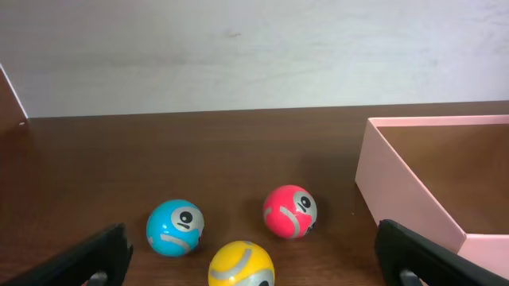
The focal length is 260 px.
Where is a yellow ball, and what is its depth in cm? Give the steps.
Pixel: (241, 267)
Edges: (211, 263), (272, 263)
Span in the image = 272 − 211 = 61 px
Physical span ≈ 5.3 cm
Depth = focal length × physical span / span in the image = 260 × 5.3 / 61 = 22.6 cm
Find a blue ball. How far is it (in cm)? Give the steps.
Pixel: (176, 223)
Edges: (165, 255), (183, 200)
Span in the image = √((183 − 165)² + (255 − 200)²) = 58 px
Physical span ≈ 5.6 cm
Depth = focal length × physical span / span in the image = 260 × 5.6 / 58 = 25.1 cm
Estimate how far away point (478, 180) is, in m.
0.362
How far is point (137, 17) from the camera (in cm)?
52.0
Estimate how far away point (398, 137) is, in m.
0.338
